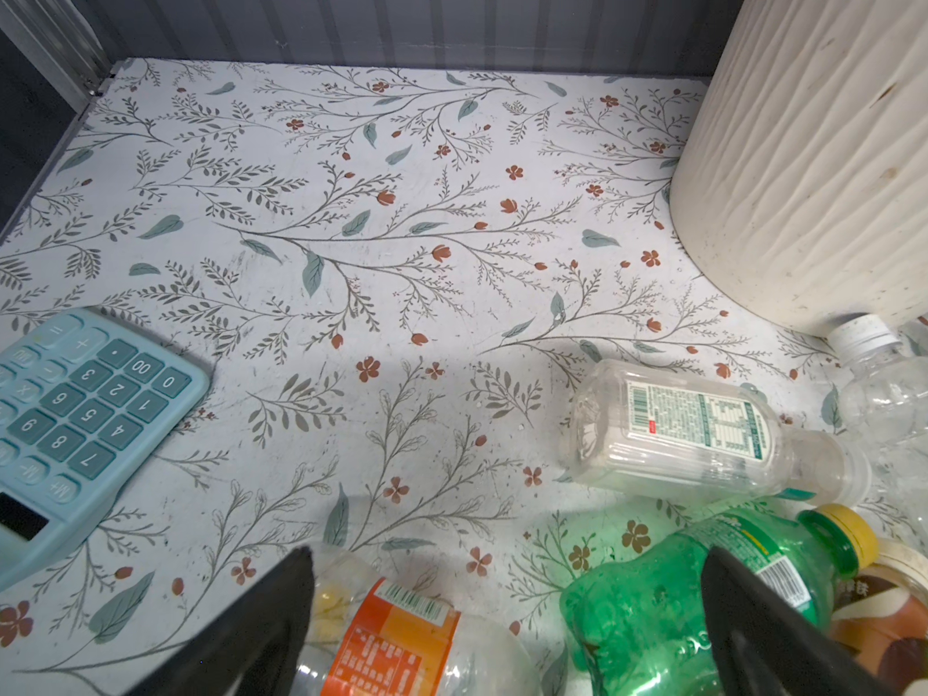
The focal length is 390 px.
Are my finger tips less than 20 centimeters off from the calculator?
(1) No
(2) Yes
(1) No
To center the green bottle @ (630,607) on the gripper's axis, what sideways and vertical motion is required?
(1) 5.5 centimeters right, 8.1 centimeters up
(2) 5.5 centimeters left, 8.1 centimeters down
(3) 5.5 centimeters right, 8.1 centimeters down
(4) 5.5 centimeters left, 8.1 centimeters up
(3) 5.5 centimeters right, 8.1 centimeters down
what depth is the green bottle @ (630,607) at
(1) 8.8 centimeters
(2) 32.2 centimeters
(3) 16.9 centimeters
(3) 16.9 centimeters
